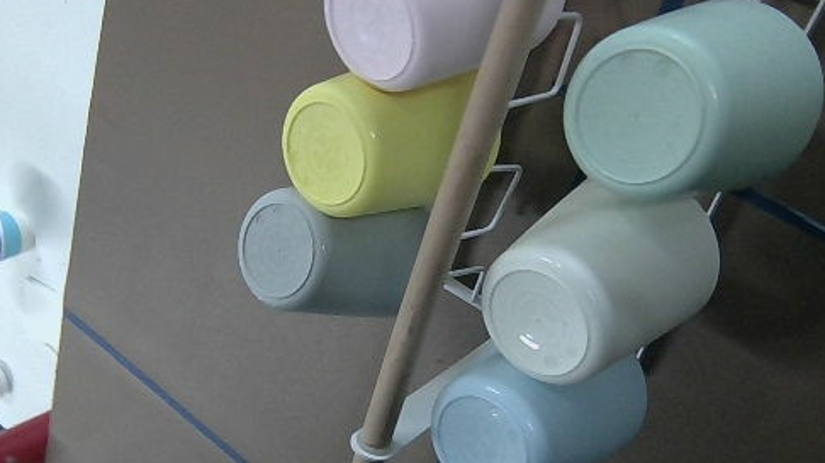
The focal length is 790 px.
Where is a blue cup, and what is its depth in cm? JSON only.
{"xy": [537, 429], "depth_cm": 31.3}
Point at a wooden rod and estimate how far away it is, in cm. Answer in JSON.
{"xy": [464, 192], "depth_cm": 28.7}
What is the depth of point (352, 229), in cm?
36.0
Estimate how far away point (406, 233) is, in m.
0.382
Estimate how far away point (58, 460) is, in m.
0.852
